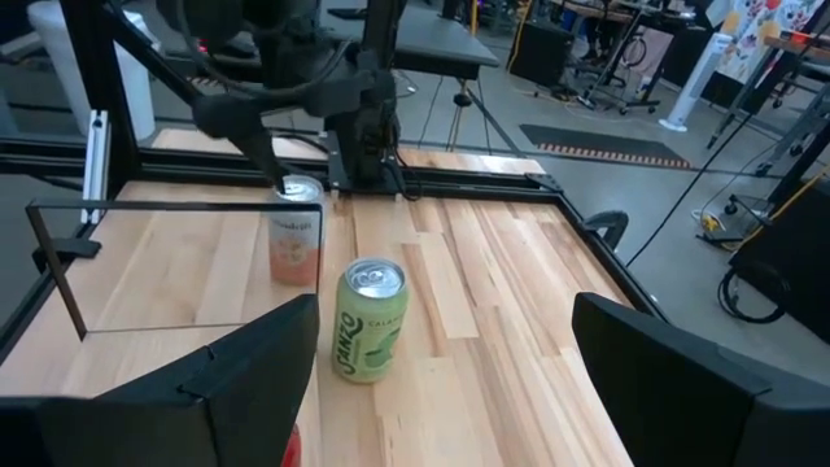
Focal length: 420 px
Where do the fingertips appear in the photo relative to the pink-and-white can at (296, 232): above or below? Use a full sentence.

The fingertips appear below the pink-and-white can at (296, 232) in the photo.

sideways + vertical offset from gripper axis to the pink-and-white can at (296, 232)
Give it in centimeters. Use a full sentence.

To center the pink-and-white can at (296, 232) on the tool axis, the gripper moves 13.8 cm left and 10.0 cm down.

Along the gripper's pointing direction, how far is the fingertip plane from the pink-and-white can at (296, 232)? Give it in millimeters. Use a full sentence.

For the fingertips to be even with the pink-and-white can at (296, 232), the arm must advance 332 mm.

